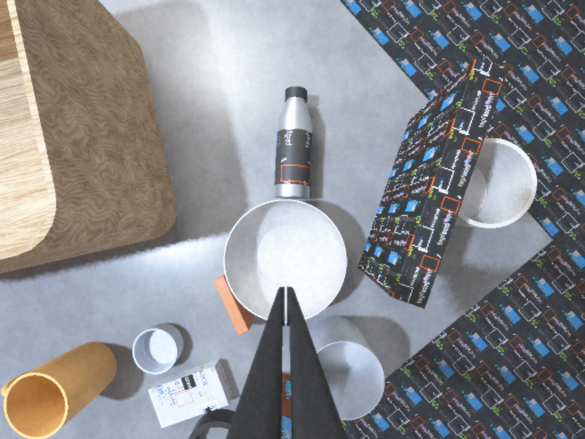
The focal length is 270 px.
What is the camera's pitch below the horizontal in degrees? 88
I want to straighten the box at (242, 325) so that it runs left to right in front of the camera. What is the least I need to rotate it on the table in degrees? 65
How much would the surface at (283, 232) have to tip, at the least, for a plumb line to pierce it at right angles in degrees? 0
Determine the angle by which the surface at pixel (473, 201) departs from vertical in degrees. 90
